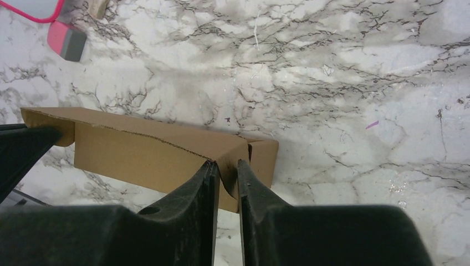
**How far should the hand move laterally to line up with the eraser block?**
0.228 meters to the left

**How far should the hand move laterally to line up with the box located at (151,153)?**
0.065 meters to the left

**How much distance separates the camera from the box?**
around 0.197 meters

**Forward gap along the approach axis between gripper tips and the eraser block?**
around 0.231 meters

